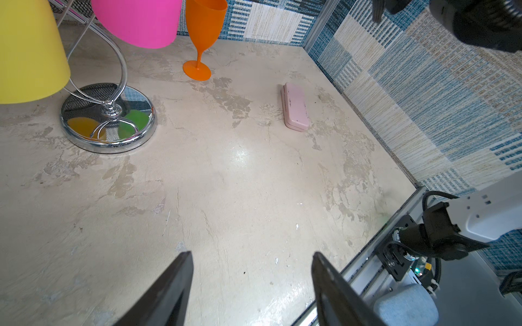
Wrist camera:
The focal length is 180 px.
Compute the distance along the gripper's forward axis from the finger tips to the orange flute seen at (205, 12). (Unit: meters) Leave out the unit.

0.371

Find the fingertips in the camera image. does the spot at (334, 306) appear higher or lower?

lower

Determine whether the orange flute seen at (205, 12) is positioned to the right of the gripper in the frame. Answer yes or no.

no

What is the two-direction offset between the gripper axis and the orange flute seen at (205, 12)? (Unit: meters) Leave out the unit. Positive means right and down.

(-0.089, -0.164)

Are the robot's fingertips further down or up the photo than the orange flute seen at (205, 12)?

down

